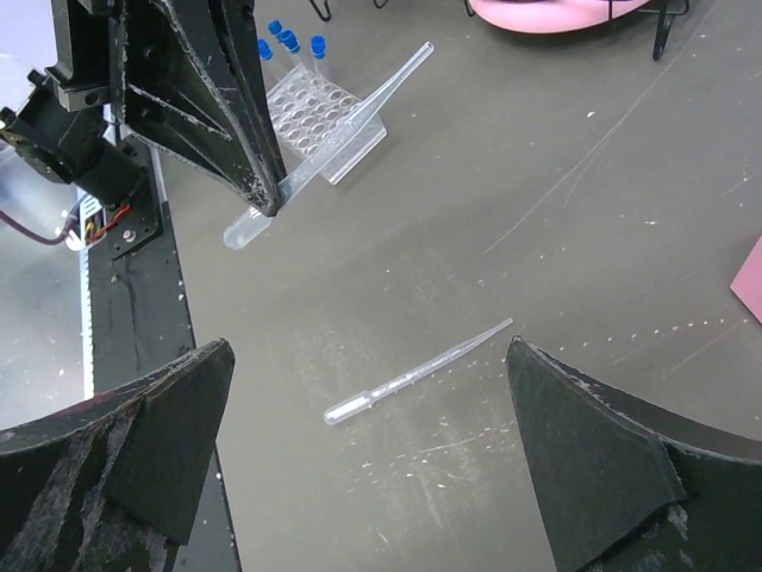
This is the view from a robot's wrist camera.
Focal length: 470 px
Do you know how far the fingertips are from the pink tray at pixel [545, 17]?
A. 0.375 metres
B. 0.674 metres
A. 0.375 metres
